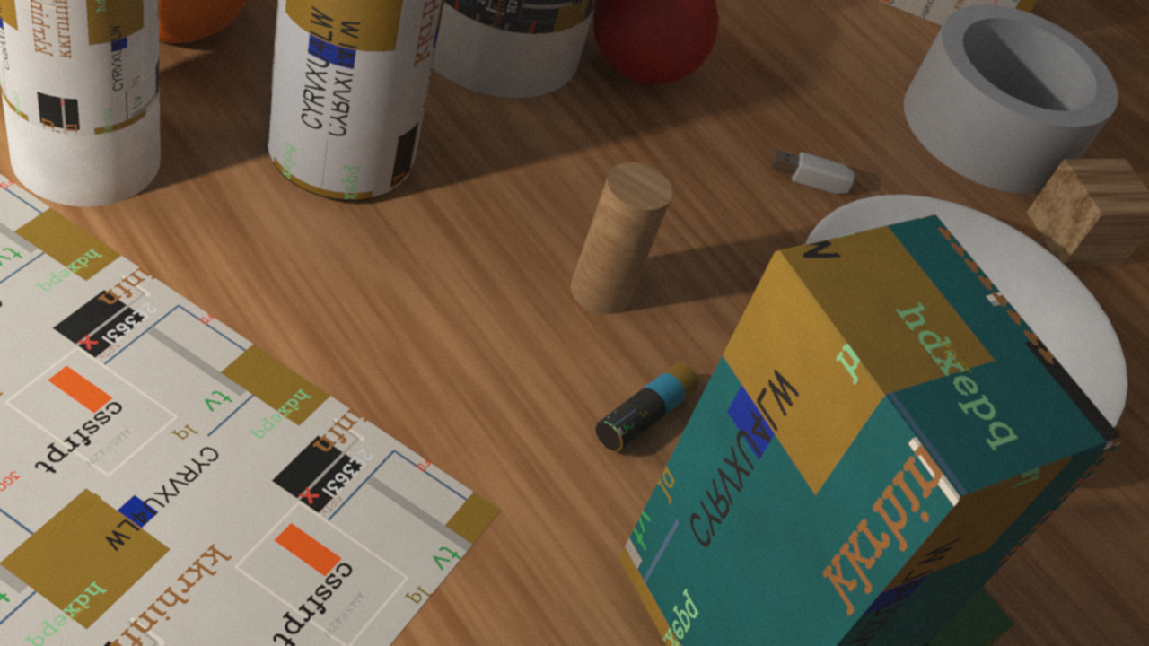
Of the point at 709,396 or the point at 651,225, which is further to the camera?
the point at 651,225

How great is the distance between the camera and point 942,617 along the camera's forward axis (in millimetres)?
406

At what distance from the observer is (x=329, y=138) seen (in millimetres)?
534

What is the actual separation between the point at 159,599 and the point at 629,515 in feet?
0.572

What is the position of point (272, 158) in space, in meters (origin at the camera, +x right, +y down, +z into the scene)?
(-0.133, -0.073, 0.565)

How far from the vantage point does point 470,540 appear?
471mm

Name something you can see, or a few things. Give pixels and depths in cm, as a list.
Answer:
- cylinder (620, 237): 52.3 cm
- block (1092, 212): 63.0 cm

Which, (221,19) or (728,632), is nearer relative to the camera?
(728,632)

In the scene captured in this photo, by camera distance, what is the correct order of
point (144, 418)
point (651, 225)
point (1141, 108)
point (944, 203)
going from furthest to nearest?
point (1141, 108) > point (944, 203) > point (651, 225) > point (144, 418)

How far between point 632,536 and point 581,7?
0.899 feet

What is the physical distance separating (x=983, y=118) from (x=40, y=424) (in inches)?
18.54

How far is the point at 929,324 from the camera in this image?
13.71 inches

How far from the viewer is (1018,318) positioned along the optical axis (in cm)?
35.8

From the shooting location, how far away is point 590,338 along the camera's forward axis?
1.798ft

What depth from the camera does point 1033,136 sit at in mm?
655

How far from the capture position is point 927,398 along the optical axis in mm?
330

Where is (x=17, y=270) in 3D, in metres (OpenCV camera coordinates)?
(-0.218, -0.021, 0.501)

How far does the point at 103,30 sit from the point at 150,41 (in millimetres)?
27
